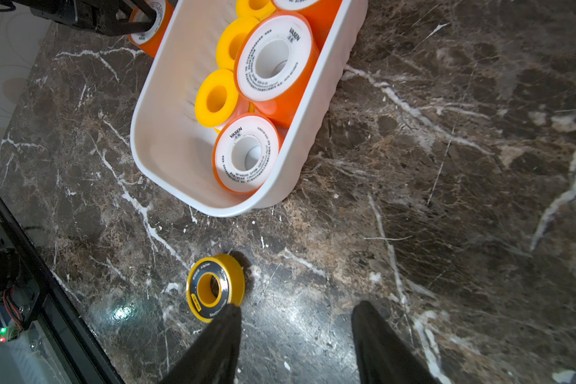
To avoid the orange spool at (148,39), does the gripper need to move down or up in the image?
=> down
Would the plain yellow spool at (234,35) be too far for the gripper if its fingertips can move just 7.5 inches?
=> yes
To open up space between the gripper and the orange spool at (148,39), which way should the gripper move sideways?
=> right
